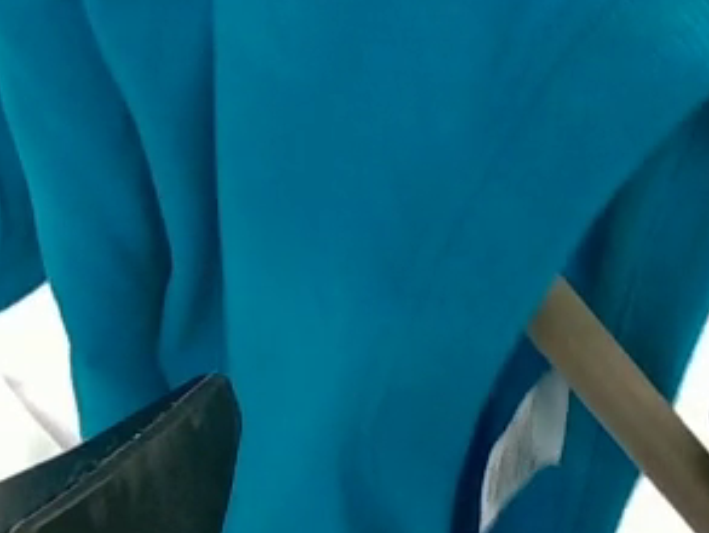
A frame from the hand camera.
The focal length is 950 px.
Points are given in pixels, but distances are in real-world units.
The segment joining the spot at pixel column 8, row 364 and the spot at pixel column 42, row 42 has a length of 26.7cm.
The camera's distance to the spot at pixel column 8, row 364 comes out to 41.6cm.
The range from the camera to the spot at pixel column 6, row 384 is 41.2cm.
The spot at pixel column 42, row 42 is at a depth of 17.7cm.
